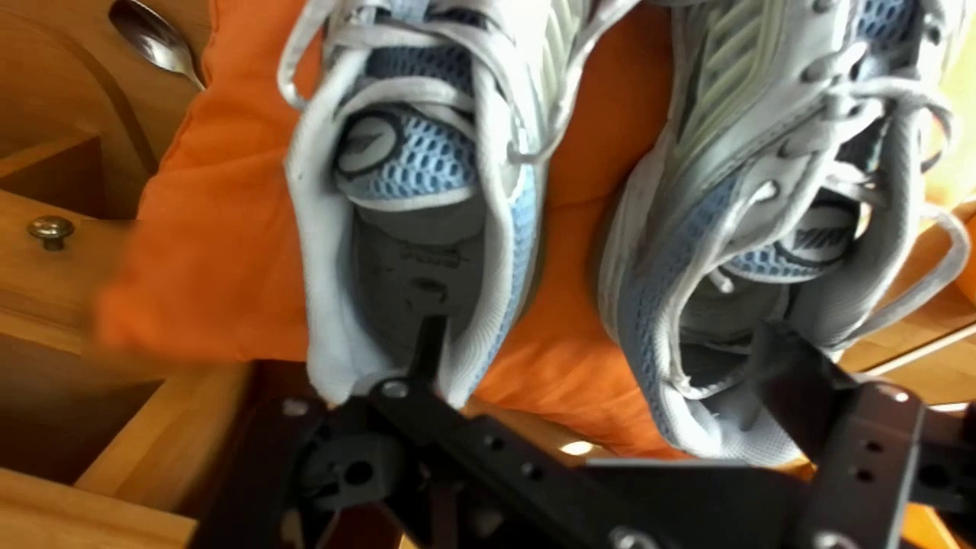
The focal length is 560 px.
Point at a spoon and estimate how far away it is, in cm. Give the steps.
Position in the image: (157, 40)
Endpoints: (147, 59), (173, 27)
Apparent size = √((173 - 147)² + (59 - 27)²) = 41 px
Actual size ≈ 3.4 cm
Depth = focal length × actual size / apparent size = 560 × 3.4 / 41 = 46.4 cm
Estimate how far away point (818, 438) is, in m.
0.128
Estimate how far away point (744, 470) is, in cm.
9.5
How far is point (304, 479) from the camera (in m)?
0.092
